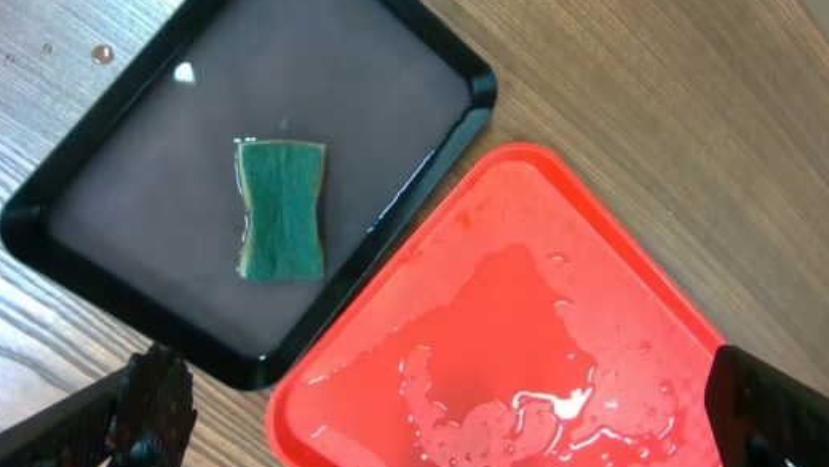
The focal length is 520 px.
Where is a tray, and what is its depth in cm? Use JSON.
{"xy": [545, 335], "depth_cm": 42.9}
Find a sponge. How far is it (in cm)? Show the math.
Pixel: (280, 207)
Edge pixels: (281, 139), (281, 279)
Size in pixels = 279 - 139 = 140 px
Physical size ~ 9.3 cm
Depth = focal length * physical size / size in pixels = 520 * 9.3 / 140 = 34.5 cm
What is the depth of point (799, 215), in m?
0.500
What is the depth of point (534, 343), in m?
0.427
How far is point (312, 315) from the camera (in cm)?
36.8
